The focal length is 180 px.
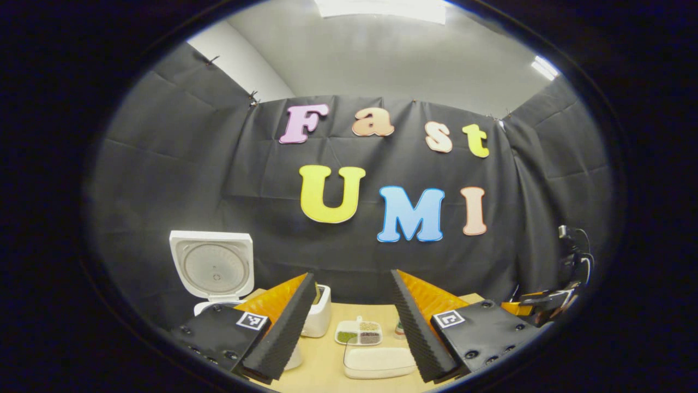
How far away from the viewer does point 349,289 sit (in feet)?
2.774

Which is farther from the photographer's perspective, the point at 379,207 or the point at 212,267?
the point at 379,207

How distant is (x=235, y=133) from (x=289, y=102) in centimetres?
45.8

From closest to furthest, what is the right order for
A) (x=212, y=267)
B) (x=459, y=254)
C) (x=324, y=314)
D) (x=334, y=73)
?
1. (x=212, y=267)
2. (x=324, y=314)
3. (x=459, y=254)
4. (x=334, y=73)

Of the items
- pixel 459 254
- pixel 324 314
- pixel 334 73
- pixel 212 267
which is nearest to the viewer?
pixel 212 267

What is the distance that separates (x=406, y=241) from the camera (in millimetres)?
865

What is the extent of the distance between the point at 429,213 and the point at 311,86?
2.642 metres

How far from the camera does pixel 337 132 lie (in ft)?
3.235

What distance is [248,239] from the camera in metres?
0.441

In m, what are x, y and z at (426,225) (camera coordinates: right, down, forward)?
(0.407, 0.164, 0.855)

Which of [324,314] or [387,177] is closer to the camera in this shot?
[324,314]

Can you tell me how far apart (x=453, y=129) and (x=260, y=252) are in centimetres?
149.3

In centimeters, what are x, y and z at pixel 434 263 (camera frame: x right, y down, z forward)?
(46.5, 40.4, 81.0)

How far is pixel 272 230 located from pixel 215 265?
0.527 meters

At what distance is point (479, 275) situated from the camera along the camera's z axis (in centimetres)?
72.5

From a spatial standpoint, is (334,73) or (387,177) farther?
(334,73)

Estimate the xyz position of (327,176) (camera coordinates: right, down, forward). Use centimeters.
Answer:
(-12.2, -13.7, 94.4)

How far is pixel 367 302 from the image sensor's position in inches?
32.62

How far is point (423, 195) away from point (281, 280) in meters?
0.971

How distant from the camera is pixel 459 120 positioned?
0.932m

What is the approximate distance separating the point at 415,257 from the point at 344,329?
1.815 ft

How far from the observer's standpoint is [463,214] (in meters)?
0.830

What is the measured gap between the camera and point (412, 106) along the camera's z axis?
978 millimetres
